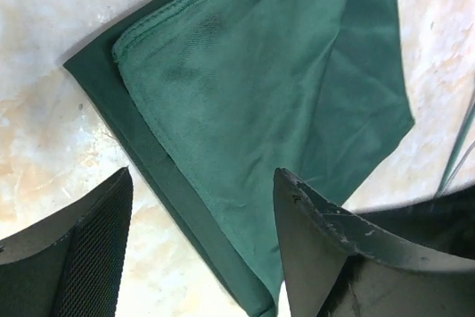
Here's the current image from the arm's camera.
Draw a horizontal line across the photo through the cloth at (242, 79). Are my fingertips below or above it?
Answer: below
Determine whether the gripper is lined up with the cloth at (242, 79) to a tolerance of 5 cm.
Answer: yes
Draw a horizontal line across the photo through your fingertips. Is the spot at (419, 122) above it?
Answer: yes
